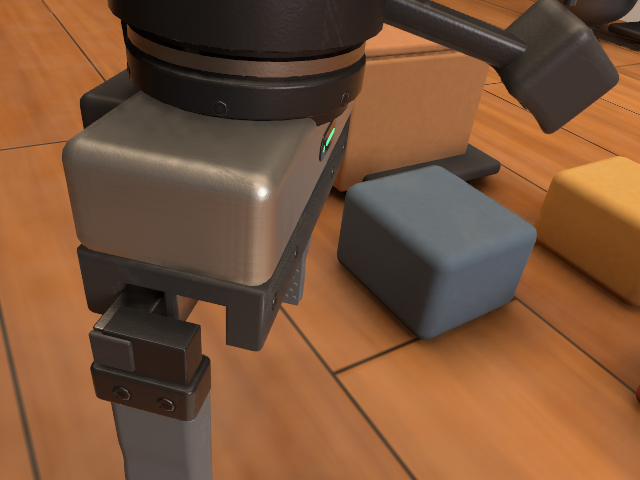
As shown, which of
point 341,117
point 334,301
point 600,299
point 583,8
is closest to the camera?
point 341,117

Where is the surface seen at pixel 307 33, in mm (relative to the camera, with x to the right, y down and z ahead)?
(-3, -44, 118)

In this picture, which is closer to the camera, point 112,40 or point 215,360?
point 215,360

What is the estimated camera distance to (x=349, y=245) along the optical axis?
0.343m

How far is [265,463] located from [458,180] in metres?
0.206

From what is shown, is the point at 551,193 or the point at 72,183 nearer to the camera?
the point at 72,183

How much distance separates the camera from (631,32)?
93.7cm

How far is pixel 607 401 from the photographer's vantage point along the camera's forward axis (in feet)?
0.957

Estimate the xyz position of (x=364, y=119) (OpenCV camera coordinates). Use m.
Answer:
(0.032, -0.086, 0.393)

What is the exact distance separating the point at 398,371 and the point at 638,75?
746mm

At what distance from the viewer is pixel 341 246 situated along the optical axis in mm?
351

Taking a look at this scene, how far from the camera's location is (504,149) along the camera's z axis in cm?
54.6

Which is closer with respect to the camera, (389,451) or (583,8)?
(389,451)

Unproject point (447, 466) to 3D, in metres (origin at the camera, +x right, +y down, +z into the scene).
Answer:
(0.058, 0.102, 0.250)

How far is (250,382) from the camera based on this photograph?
27.7cm

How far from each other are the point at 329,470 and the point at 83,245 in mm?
161

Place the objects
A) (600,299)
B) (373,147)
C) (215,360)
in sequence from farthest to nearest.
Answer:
(373,147) > (600,299) > (215,360)

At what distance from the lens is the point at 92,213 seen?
121 millimetres

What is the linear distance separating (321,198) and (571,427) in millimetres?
189

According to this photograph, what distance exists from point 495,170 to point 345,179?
0.462 ft

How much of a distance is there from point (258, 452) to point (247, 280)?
15.1cm

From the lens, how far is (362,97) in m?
0.381

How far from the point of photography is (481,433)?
10.50 inches
